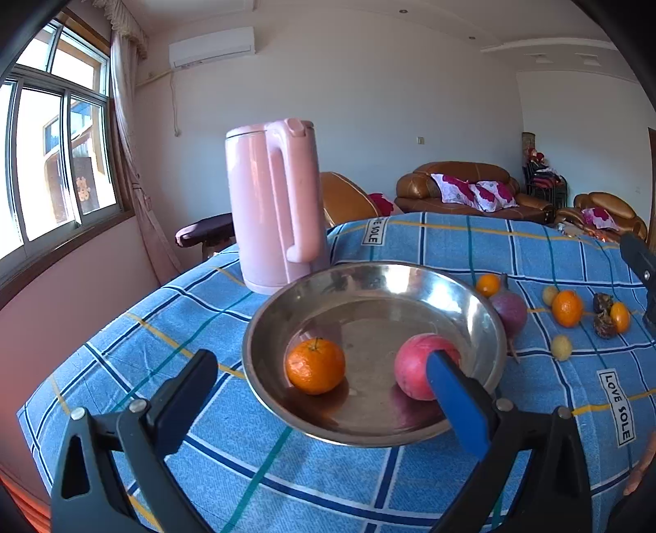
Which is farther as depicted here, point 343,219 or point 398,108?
point 398,108

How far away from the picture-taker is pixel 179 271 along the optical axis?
2032 millimetres

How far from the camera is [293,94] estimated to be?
187.6cm

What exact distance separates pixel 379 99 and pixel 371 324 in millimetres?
2719

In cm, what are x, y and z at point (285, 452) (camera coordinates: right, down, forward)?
(-2.4, 11.8, 14.2)

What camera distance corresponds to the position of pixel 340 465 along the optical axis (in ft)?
0.427

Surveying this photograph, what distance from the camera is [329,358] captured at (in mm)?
183

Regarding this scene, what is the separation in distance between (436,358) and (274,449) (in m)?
0.126

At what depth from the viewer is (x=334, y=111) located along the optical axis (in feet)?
6.712

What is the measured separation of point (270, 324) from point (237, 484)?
15.7 cm

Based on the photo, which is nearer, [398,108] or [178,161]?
[178,161]

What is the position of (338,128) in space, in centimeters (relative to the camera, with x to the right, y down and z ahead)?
(17.0, -148.4, 213.3)

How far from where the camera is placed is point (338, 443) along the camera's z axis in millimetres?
118

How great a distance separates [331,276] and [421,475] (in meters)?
0.237

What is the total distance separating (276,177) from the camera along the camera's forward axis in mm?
266

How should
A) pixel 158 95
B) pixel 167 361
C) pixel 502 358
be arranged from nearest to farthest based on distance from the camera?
pixel 502 358, pixel 167 361, pixel 158 95

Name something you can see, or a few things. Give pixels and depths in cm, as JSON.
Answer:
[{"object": "red apple", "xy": [413, 368], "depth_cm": 15.5}, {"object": "tall pink kettle", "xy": [273, 205], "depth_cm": 28.6}, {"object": "steel bowl", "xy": [483, 324], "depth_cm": 19.4}, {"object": "purple round fruit", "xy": [509, 313], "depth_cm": 18.4}]

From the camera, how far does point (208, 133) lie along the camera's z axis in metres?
1.819
